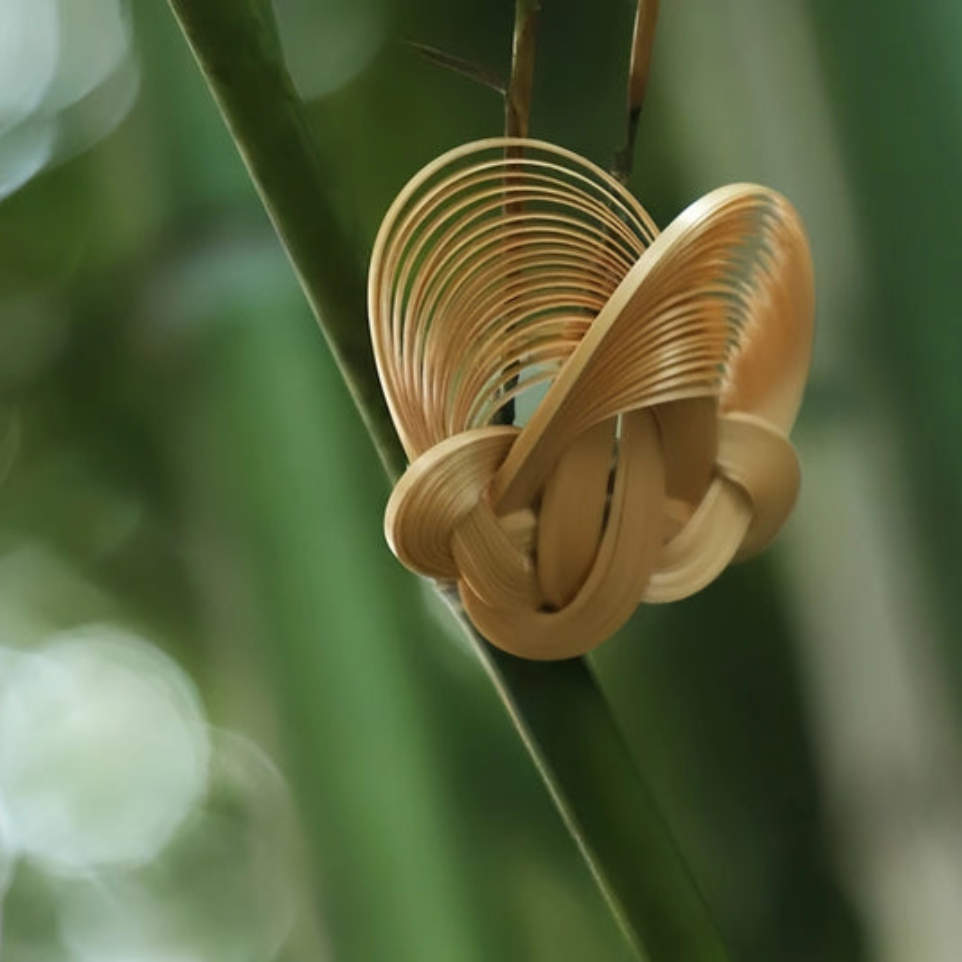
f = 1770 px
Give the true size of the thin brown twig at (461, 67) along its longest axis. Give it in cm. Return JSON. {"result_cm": 2.3}
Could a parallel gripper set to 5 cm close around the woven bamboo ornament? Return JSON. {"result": false}
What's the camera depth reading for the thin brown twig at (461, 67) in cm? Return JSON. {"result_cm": 37.0}
